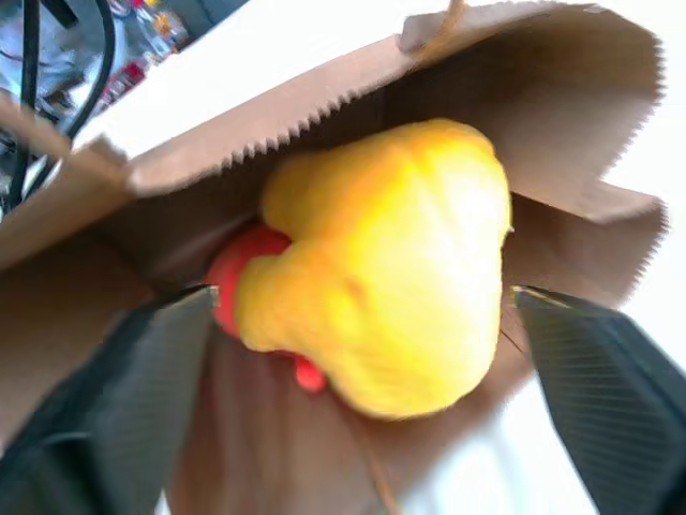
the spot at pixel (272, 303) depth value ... 13 centimeters
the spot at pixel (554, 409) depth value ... 8 centimeters
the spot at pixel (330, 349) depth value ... 12 centimeters
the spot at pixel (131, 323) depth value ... 7 centimeters
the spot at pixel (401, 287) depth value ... 11 centimeters
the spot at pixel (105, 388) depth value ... 6 centimeters
